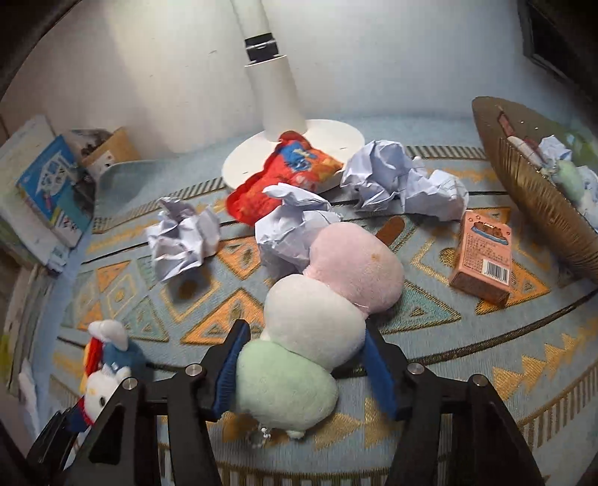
### What's the range from the camera to the surface at column 258, row 457? Measure in meters.
around 0.094 m

### What's the range from the camera to the surface at column 457, row 219? Measure in meters.
around 0.152 m

### What's the range from the camera to the surface at column 358, row 412? Measure in meters.
around 0.101 m

